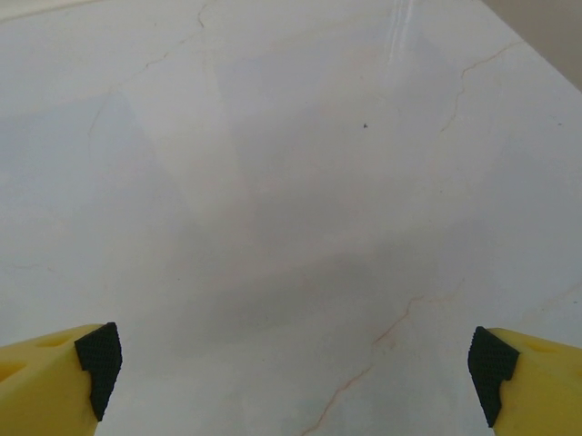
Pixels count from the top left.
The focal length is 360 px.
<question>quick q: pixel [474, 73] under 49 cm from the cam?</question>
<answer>Yes.</answer>
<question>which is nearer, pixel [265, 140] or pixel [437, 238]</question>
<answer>Pixel [437, 238].</answer>
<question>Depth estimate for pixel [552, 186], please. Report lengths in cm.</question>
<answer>21.7 cm.</answer>
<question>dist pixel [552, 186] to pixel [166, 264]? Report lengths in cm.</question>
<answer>23.6 cm.</answer>
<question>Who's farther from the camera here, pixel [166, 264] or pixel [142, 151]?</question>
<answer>Pixel [142, 151].</answer>
